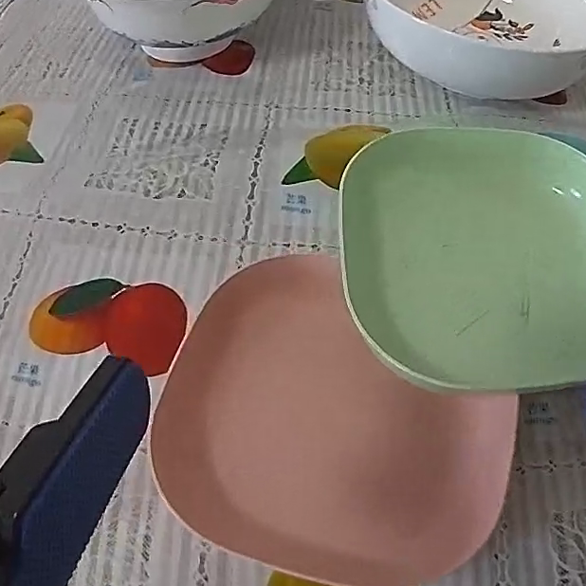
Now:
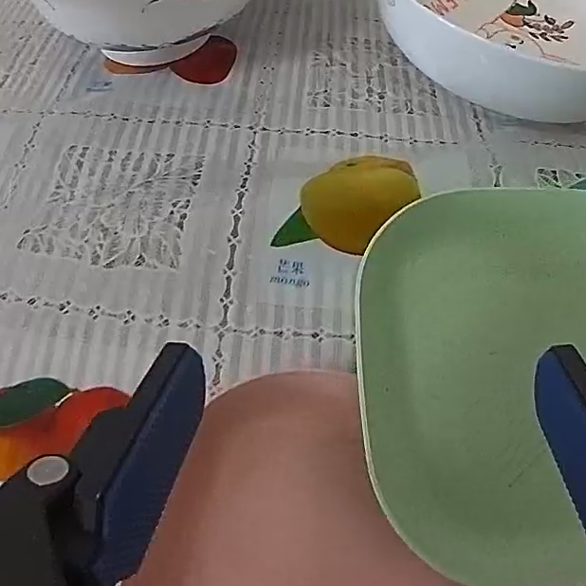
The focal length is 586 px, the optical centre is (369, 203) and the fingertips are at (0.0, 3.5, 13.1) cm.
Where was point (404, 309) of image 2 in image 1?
[377, 210]
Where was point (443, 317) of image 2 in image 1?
[406, 217]
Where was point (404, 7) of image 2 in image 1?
[386, 11]
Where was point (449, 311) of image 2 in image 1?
[412, 214]
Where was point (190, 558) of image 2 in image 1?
[212, 384]
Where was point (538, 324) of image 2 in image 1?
[481, 227]
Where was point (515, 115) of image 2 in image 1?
[478, 96]
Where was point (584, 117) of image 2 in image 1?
[535, 94]
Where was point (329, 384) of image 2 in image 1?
[322, 263]
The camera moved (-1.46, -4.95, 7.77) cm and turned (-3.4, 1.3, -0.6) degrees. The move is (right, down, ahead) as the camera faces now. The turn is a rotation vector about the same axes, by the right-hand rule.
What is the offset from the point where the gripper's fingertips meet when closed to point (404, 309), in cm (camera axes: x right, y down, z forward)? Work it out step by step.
Same point in image 1: (377, 210)
Lens distortion: small
Without the rotation = (377, 210) rotated by (3.4, -1.3, 0.6) degrees = (364, 175)
Parallax in y = 175 - 309 = -134 px
Pixels from centre = 175 - 203 = -28 px
Depth = (focal length * move down - pixels from centre * move ahead) / parallax = (586 * (-4.95) - (-28) * 7.77) / (-134) = (-2900.7 - (-217.56)) / (-134) = -2683.14 / (-134) = 20.0 cm
Right of the camera = (x - centre x) * depth / focal length = (404 - 369) * 20.0 / 586 = 1.2 cm
Down from the camera = (y - centre y) * depth / focal length = (309 - 203) * 20.0 / 586 = 3.6 cm
From the fingertips = (right, down, depth) - fingertips = (1.2, 3.6, 20.0) - (0.0, 3.5, 13.1) = (1.2, 0.1, 6.9) cm
Between the fingers? no
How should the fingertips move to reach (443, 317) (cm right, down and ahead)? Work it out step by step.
Same point in image 1: (406, 217)
Lens distortion: small
Without the rotation = (406, 217) rotated by (3.4, -1.3, 0.6) degrees = (393, 183)
Parallax in y = 183 - 317 = -134 px
Pixels from centre = 183 - 203 = -20 px
Depth = (focal length * move down - pixels from centre * move ahead) / parallax = (586 * (-4.95) - (-20) * 7.77) / (-134) = (-2900.7 - (-155.4)) / (-134) = -2745.3 / (-134) = 20.5 cm
Right of the camera = (x - centre x) * depth / focal length = (443 - 369) * 20.5 / 586 = 2.6 cm
Down from the camera = (y - centre y) * depth / focal length = (317 - 203) * 20.5 / 586 = 4.0 cm
From the fingertips = (right, down, depth) - fingertips = (2.6, 4.0, 20.5) - (0.0, 3.5, 13.1) = (2.6, 0.5, 7.4) cm
Between the fingers? no
